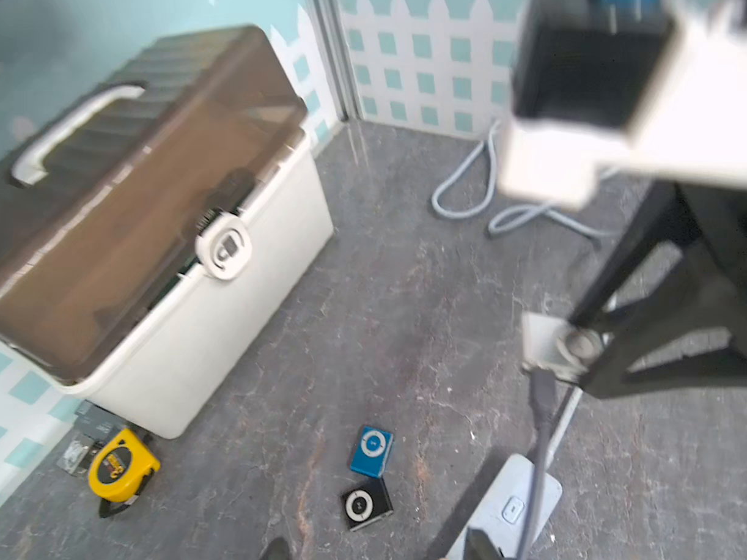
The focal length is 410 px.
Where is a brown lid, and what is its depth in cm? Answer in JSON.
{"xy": [62, 239], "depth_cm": 28.2}
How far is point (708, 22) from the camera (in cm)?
9.9
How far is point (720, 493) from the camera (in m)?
0.311
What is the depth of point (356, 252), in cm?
52.4
